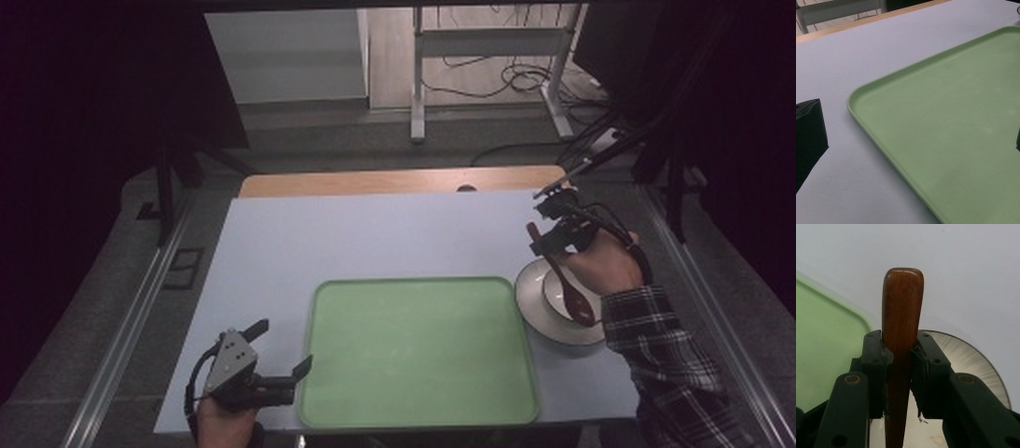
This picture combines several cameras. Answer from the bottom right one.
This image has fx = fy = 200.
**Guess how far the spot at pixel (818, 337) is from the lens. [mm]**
226 mm

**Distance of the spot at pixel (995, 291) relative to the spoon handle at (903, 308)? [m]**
0.226 m

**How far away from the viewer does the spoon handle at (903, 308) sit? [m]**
0.081 m

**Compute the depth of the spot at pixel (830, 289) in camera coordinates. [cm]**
23.8 cm

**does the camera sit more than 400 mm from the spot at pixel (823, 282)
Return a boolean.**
false

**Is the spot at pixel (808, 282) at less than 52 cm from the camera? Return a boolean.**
true

